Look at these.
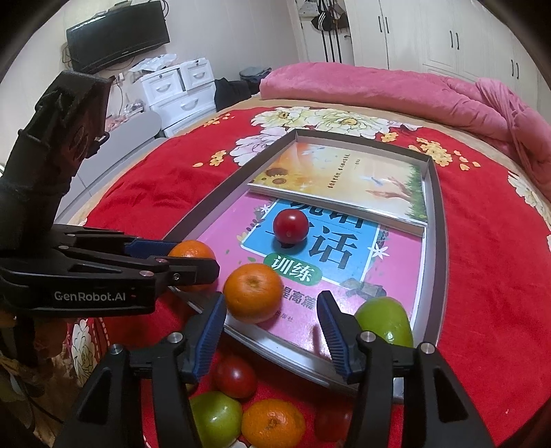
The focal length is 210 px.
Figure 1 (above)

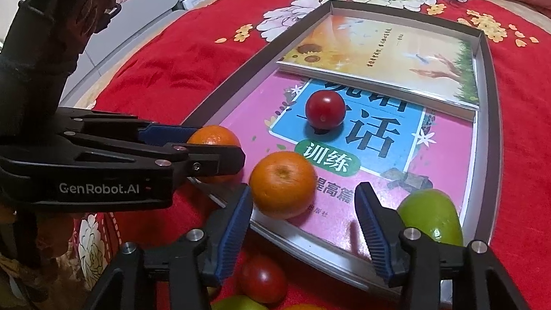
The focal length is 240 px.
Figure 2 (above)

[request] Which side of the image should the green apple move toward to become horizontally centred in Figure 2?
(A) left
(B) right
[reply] (A) left
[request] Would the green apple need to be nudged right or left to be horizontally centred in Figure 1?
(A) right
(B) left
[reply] (B) left
